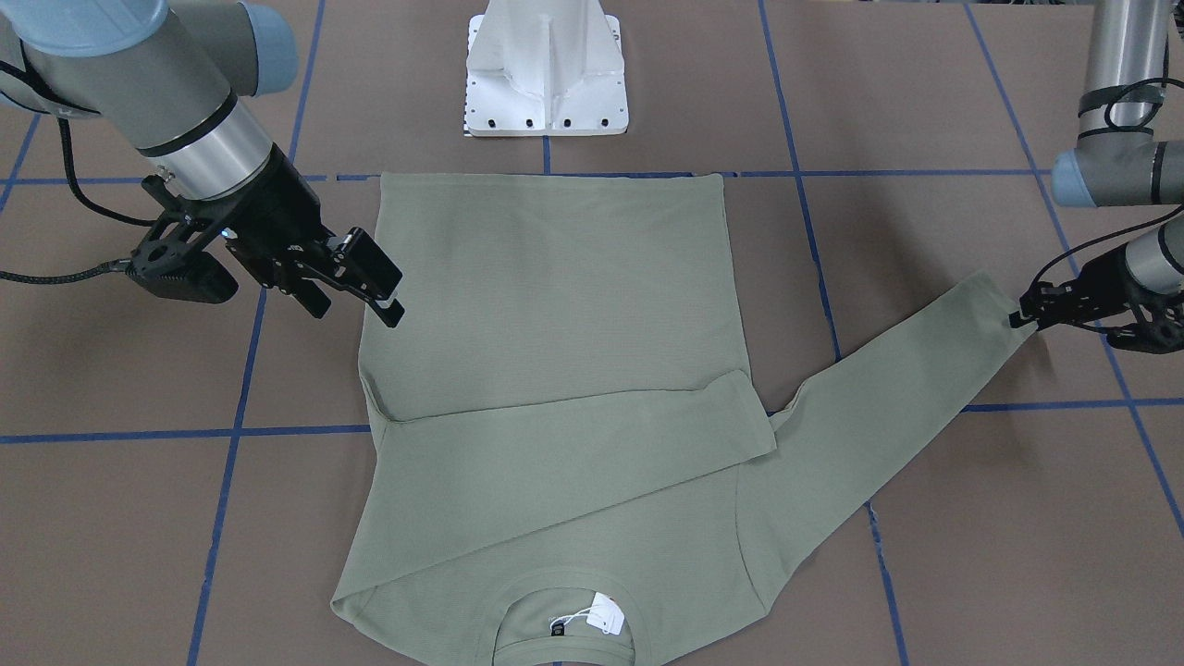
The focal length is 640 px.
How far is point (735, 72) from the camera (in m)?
1.118
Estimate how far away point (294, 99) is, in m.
1.037
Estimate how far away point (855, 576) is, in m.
0.766
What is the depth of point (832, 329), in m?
0.914
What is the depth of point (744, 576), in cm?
75.5
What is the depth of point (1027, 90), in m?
1.129
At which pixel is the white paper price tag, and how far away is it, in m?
(605, 614), 0.738 m
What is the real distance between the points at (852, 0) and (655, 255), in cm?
68.5
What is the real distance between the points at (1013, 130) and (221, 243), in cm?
127.6
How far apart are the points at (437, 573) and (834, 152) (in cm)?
87.7
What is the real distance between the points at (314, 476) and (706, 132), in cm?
78.3
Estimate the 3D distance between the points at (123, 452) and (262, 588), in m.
0.256
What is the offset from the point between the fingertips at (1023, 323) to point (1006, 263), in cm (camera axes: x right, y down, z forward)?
0.8, -9.3, 5.0
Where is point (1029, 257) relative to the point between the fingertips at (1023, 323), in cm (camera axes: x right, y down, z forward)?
4.5, -10.2, 5.5
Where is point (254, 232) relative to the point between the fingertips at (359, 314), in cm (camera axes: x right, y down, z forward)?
-2.9, -5.5, -12.9
